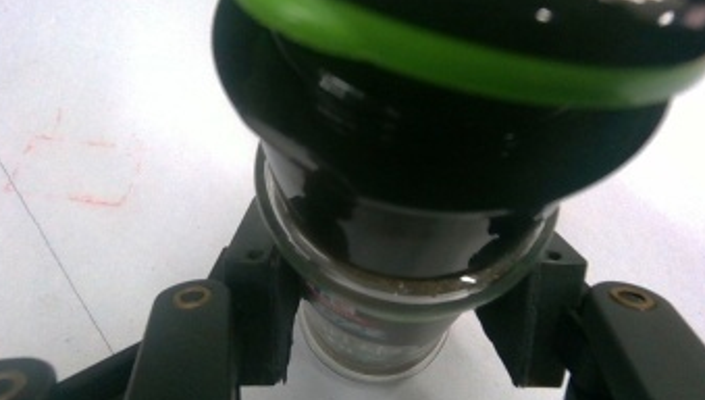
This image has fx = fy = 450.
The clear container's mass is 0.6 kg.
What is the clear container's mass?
The clear container's mass is 0.6 kg.
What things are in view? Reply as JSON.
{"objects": ["glossy black object with a green band", "clear glass or cup", "dark gripper jaws", "white surface", "faint red marks", "thin dark line"]}
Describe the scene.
A dark two-jawed gripper is around a clear glass or cup above a white surface. A glossy black object with a green band sits at the top of the glass. Faint red marks and a thin dark line are visible on the surface to the left.
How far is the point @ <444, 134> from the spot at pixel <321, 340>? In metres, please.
0.067m
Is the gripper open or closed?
Partly open, around the clear container
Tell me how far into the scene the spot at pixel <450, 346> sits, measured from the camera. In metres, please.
0.125m
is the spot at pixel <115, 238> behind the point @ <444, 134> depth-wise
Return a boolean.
True
